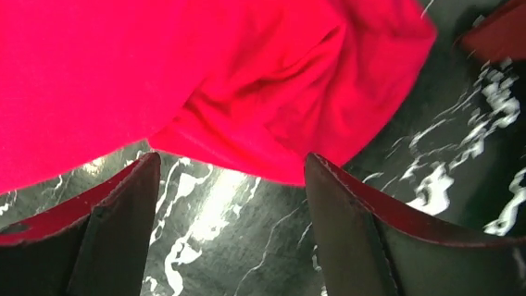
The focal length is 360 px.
Along the gripper's pointing direction, the cloth located at <108, 18> lies ahead of the fingertips by 140 mm.
To center on the cloth located at <108, 18>, the arm must translate left.
